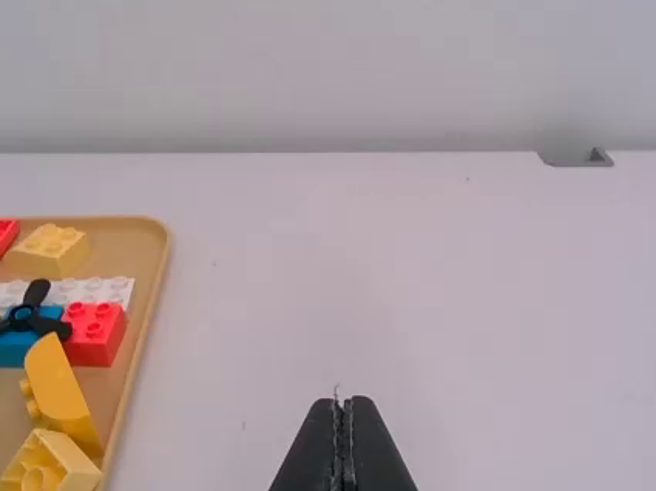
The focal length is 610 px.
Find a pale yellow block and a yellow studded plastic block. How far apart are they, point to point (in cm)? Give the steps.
Pale yellow block: at (51, 253), depth ≈ 40.1 cm
Yellow studded plastic block: at (48, 482), depth ≈ 25.0 cm
Offset in the image plane ≈ 11.0 cm
Depth offset = 40.1 − 25.0 = 15.1 cm
Total distance = √(offset in the image plane² + depth offset²) = √(11.0² + 15.1²) = 18.7 cm
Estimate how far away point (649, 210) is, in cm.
48.7
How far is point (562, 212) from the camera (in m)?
0.485
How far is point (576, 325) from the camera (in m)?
0.377
